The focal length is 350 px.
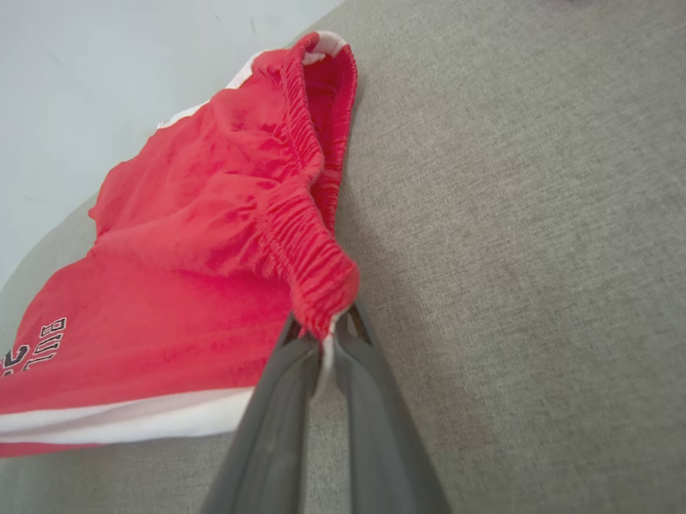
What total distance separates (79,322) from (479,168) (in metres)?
0.25

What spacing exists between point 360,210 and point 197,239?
0.08 metres

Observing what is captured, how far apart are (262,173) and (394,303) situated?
0.11 m

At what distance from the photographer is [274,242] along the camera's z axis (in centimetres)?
14.7

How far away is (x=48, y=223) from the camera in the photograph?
2.379ft

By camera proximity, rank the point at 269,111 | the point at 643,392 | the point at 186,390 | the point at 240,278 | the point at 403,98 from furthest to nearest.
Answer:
the point at 269,111
the point at 403,98
the point at 240,278
the point at 186,390
the point at 643,392

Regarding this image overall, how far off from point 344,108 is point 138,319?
0.549 ft

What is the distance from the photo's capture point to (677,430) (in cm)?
8.4

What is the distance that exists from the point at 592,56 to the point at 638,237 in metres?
0.09

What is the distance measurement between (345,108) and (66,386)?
8.39 inches

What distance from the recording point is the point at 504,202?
5.25 inches

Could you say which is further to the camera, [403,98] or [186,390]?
[403,98]

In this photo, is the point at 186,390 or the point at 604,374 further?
the point at 186,390

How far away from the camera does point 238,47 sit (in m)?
0.52

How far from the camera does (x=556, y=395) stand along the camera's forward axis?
100mm

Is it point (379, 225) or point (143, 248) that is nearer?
point (379, 225)

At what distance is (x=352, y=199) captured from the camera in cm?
17.3

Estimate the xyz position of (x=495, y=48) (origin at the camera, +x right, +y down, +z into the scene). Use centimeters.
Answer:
(7.4, -10.2, 17.5)

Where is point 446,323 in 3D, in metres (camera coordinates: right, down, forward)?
(0.037, 0.024, 0.124)

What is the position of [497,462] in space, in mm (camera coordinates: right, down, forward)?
(47, 63, 100)

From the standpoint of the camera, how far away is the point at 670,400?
0.285ft

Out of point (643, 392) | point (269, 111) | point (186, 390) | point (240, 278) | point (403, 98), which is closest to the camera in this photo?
point (643, 392)

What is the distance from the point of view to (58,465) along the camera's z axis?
204mm
